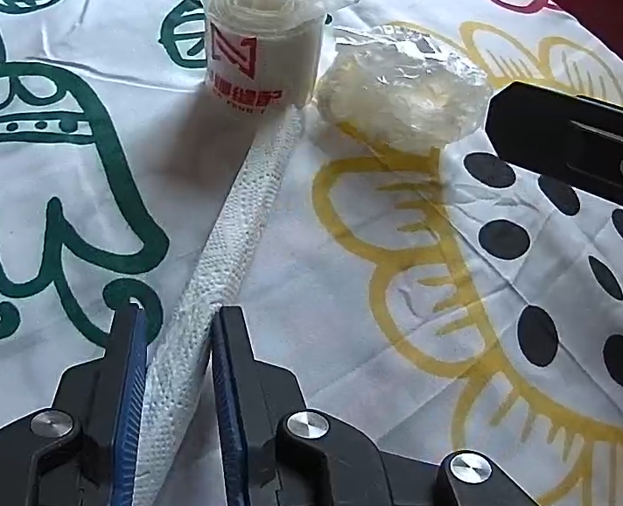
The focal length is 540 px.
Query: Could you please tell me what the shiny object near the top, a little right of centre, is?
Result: Crumpled clear plastic
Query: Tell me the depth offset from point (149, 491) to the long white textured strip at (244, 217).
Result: That's about 3.9 centimeters.
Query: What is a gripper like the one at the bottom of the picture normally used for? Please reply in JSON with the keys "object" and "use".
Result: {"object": "gripper", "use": "grasping and holding objects"}
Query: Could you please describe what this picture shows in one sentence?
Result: Two black gripper jaws with blue inner pads are on either side of a long white textured strip on a patterned white cloth, with a cup with red markings and some crumpled clear plastic near the top.
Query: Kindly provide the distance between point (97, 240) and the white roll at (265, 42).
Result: About 7.5 centimeters.
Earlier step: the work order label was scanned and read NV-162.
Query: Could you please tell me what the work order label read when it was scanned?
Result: The work order label read NV-162.
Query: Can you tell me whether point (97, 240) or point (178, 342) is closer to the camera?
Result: Point (178, 342) is nearer the lens.
